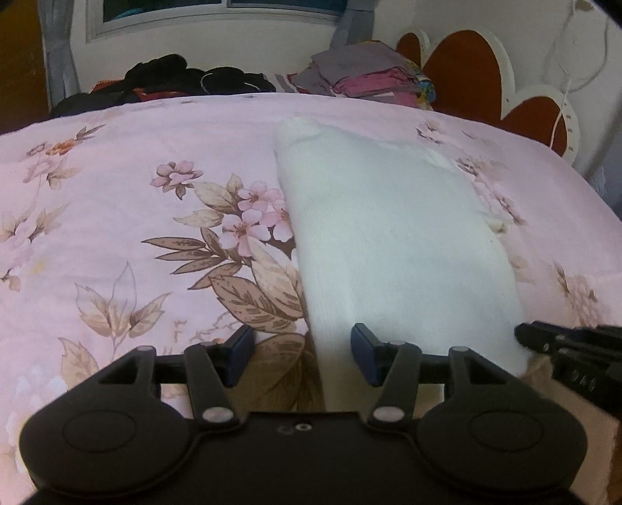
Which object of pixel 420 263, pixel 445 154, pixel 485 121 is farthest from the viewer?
pixel 485 121

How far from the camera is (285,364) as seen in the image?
153 mm

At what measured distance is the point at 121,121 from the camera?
31.9cm

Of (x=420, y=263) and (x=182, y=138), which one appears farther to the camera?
(x=182, y=138)

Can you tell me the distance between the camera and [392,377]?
0.078 meters

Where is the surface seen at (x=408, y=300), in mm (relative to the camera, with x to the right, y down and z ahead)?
(65, 23, 172)

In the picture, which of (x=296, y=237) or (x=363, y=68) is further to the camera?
(x=363, y=68)

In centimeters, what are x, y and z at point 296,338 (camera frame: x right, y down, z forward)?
(-0.4, 4.4, 16.3)

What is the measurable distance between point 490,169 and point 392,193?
1.006 ft

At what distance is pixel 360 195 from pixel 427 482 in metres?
0.196

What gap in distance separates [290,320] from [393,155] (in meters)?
0.188

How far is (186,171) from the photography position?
252mm

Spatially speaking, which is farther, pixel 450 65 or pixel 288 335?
pixel 450 65

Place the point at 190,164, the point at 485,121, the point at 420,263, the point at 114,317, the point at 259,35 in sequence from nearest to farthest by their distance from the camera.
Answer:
the point at 114,317, the point at 420,263, the point at 190,164, the point at 485,121, the point at 259,35

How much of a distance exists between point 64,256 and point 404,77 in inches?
56.92

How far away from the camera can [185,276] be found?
176mm

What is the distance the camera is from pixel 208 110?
35.8 centimetres

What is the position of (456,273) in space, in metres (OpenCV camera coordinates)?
(0.110, 0.008, 0.189)

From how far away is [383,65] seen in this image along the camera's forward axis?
3.693 ft

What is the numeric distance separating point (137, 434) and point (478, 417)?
7.7cm

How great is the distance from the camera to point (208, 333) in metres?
0.154

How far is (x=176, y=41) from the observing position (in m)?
1.221
